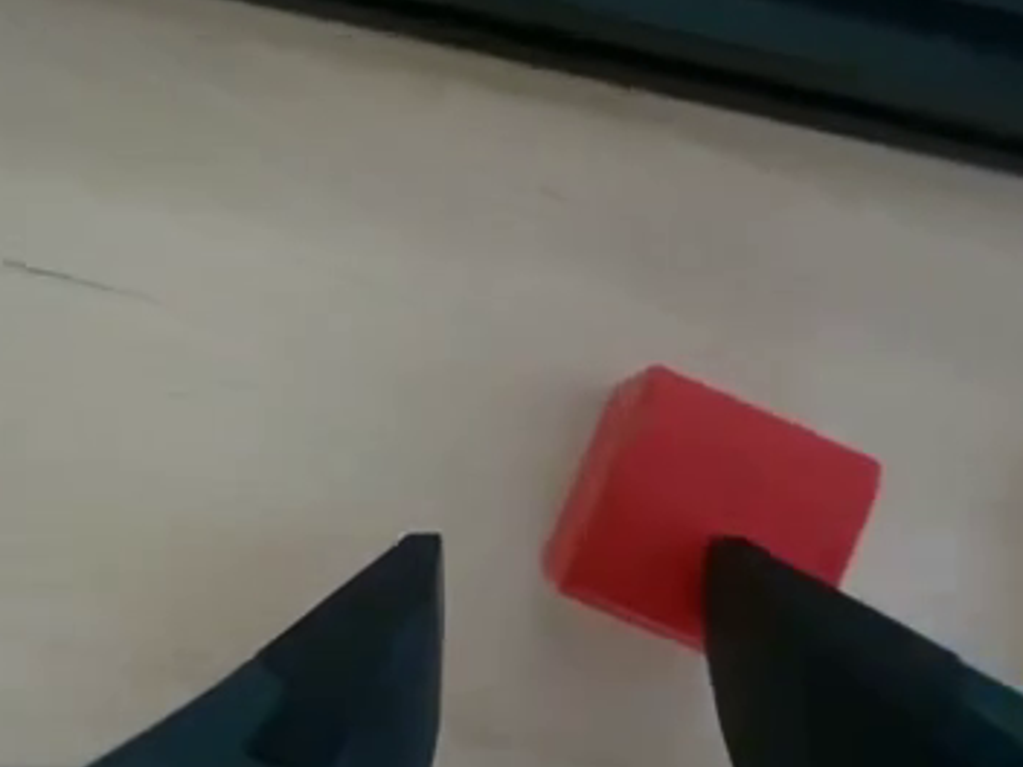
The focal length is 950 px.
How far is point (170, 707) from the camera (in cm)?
13.6
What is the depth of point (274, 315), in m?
0.139
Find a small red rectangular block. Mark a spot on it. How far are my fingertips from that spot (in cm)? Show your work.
Where the fingertips would meet: pixel (577, 574), depth ≈ 10.9 cm
Small red rectangular block: pixel (707, 472), depth ≈ 11.5 cm
Forward = object depth - fingertip depth = 11.5 - 10.9 = 0.6 cm
Right of the fingertips ≈ 1.6 cm
Down from the fingertips ≈ -1.1 cm
Straight-line distance = √(forward² + right² + down²) = √(0.6² + 1.6² + (-1.1)²) = 2.0 cm
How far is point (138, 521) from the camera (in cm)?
13.7
